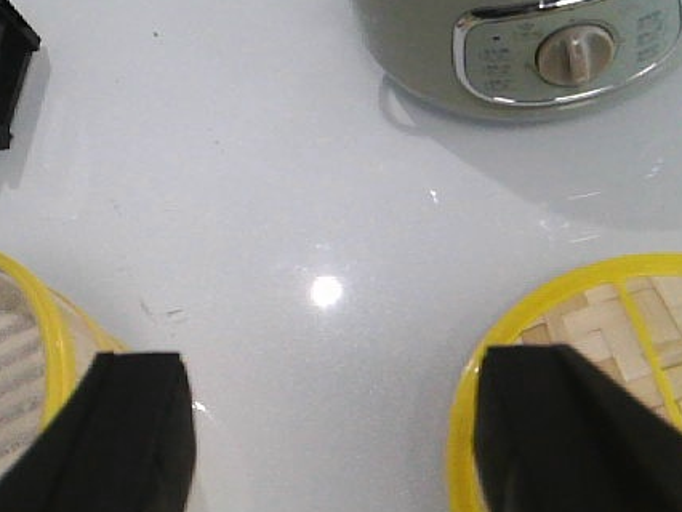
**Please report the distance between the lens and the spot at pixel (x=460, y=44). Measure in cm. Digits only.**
42.6

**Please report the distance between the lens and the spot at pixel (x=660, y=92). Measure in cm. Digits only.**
49.9

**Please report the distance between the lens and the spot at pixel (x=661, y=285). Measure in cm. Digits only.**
41.7

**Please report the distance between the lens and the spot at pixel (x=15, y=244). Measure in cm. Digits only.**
57.3

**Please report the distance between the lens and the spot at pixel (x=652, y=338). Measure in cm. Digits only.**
39.7

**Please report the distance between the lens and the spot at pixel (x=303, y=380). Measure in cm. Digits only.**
46.7

